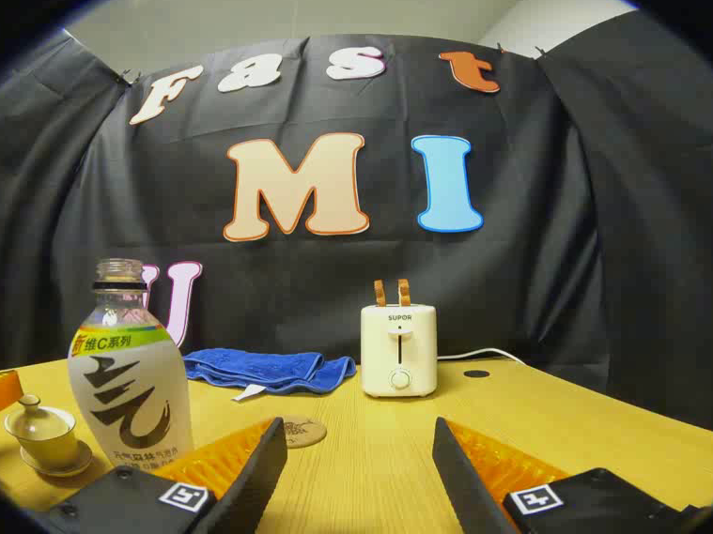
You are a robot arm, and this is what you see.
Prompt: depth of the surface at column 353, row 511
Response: About 14.5 centimetres.

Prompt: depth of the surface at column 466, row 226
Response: About 61.7 centimetres.

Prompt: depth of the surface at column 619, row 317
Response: About 45.0 centimetres.

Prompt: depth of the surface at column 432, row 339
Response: About 39.5 centimetres.

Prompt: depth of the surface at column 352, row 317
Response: About 63.8 centimetres.

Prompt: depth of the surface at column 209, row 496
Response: About 5.6 centimetres.

